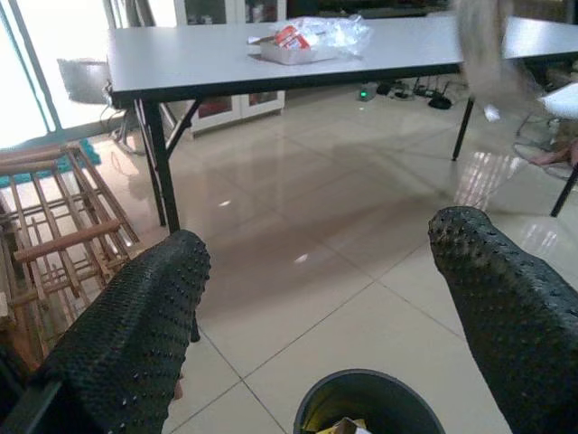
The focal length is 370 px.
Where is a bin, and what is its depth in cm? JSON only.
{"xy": [367, 407], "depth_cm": 73.7}
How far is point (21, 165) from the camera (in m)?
0.831
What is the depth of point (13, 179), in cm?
83.0
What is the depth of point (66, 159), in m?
0.907
